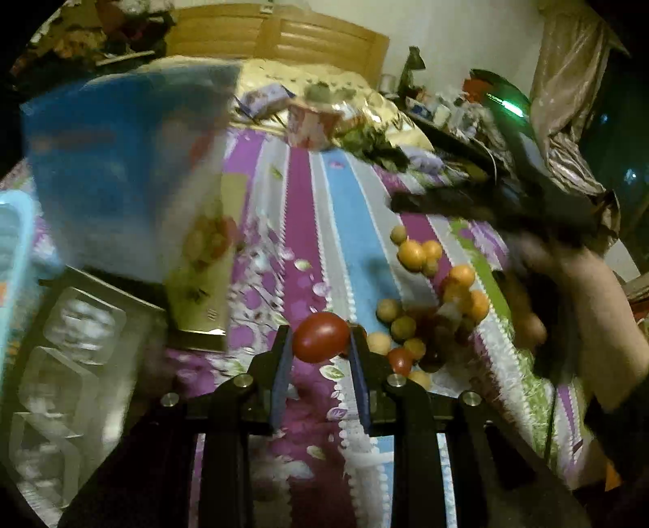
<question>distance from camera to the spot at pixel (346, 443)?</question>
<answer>158 millimeters</answer>
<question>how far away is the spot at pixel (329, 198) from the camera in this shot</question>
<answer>382 millimeters</answer>
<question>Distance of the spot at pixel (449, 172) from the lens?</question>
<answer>1098 millimeters</answer>
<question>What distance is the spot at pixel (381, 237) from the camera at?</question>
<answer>348 millimeters</answer>
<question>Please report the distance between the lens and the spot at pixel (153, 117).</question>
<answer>62 millimeters</answer>
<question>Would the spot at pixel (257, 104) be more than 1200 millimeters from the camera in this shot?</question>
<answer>No</answer>
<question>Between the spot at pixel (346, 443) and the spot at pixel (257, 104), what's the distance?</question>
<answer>652 millimeters</answer>
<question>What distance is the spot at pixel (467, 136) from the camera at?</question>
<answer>1125 millimeters</answer>
